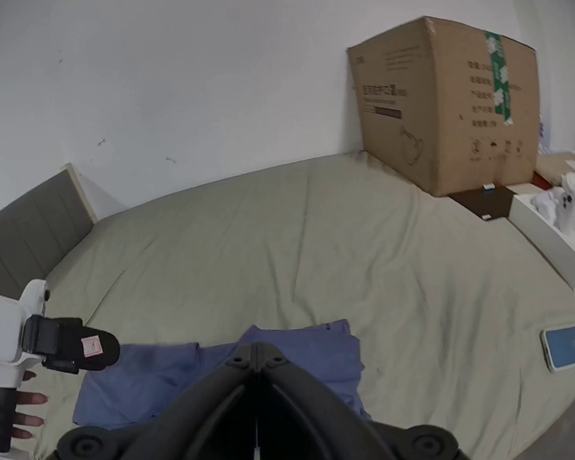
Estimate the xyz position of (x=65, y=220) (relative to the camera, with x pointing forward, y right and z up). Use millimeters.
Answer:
(877, -1084, 64)

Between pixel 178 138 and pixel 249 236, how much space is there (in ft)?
2.406

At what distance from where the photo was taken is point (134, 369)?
11.93 inches

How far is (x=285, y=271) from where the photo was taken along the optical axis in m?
0.475

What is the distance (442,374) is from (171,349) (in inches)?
15.88

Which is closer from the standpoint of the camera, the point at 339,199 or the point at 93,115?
the point at 339,199

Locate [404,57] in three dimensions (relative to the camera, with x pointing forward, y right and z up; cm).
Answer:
(56.5, 35.9, 50.4)

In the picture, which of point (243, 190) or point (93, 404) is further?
point (243, 190)

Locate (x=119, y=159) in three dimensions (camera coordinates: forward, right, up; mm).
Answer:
(1021, -842, 377)

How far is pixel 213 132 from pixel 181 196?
331 mm

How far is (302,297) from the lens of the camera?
0.409m

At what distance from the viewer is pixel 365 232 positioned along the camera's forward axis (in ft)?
1.779

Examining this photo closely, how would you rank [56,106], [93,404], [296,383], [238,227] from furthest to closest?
[56,106] → [238,227] → [93,404] → [296,383]

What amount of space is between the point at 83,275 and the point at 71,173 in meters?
0.772

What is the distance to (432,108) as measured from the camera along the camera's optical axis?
0.539 m

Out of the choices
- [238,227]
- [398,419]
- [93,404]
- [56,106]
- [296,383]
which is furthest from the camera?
[56,106]

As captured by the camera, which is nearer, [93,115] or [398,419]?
[398,419]

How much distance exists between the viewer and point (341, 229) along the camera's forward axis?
1.872ft

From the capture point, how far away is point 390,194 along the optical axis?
68.2 centimetres

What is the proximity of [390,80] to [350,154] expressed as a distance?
0.440m

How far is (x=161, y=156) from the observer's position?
3.463 feet

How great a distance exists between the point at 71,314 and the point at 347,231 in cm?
74.3

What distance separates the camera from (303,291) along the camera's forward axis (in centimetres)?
42.1
